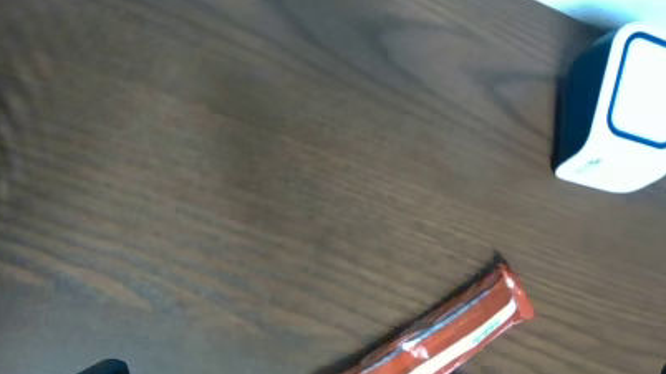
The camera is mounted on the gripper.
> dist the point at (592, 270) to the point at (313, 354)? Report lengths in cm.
25.5 cm
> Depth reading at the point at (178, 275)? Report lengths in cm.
36.6 cm
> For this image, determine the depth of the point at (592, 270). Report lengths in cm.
44.9 cm
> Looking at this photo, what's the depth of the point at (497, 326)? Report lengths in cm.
39.1 cm
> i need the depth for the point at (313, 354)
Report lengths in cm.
37.5 cm
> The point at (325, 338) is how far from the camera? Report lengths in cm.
38.0 cm
